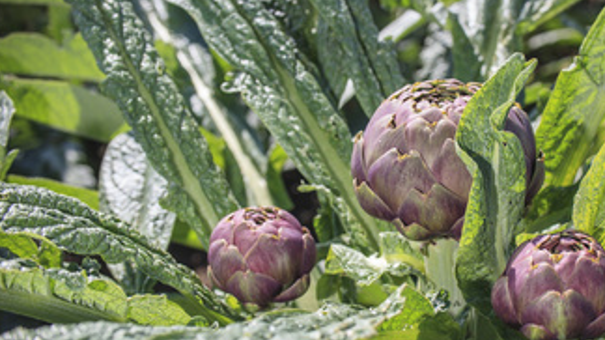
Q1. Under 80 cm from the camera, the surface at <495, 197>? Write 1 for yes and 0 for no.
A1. 1

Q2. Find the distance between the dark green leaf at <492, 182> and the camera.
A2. Approximately 61.0 cm

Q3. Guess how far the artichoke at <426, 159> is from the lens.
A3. Approximately 62.0 cm

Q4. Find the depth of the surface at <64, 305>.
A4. Approximately 64.7 cm

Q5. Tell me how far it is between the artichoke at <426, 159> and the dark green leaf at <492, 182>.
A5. Approximately 3.7 cm

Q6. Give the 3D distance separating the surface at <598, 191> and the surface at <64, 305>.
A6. Approximately 30.0 cm

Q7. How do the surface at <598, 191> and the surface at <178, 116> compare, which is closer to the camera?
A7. The surface at <598, 191>

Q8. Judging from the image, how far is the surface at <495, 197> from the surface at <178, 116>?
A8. Approximately 25.5 cm

